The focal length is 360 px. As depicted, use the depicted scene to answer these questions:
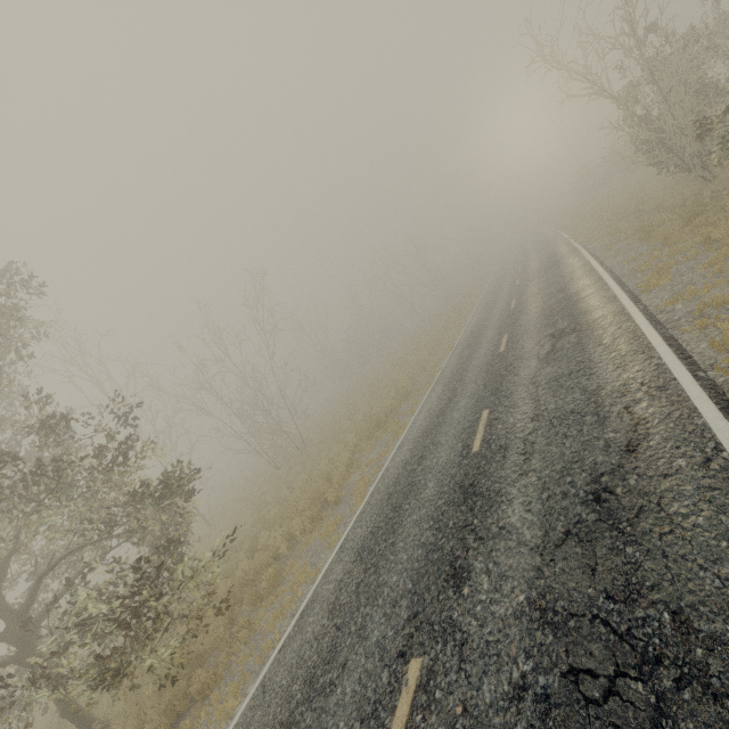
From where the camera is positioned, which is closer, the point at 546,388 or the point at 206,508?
the point at 546,388

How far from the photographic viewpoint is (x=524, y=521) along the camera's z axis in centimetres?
494

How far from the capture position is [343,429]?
1956 cm

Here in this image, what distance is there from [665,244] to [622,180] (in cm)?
2589

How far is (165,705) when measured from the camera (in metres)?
7.10

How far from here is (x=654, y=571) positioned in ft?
11.0

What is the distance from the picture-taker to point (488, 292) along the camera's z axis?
29.3 m

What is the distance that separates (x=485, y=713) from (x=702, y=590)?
2126 mm

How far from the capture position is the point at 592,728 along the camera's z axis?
2.71 metres

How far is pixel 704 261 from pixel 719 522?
800 centimetres

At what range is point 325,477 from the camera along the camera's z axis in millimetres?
14203

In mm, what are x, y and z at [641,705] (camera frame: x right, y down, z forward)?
(2012, 2475, 2645)

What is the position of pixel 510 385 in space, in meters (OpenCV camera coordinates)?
(3.73, 0.54, 9.30)

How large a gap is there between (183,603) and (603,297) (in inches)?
502

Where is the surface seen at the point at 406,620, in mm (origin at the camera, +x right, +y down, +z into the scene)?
(553, 3401, 4848)

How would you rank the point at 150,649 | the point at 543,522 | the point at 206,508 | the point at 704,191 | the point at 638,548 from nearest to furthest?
the point at 638,548
the point at 543,522
the point at 150,649
the point at 704,191
the point at 206,508

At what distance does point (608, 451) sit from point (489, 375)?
6.17 meters

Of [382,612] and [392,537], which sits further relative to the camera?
[392,537]

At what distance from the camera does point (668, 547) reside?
3469 millimetres

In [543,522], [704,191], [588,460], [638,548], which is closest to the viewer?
[638,548]

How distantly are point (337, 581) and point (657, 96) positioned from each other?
19.4 m

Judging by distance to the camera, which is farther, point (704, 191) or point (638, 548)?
point (704, 191)
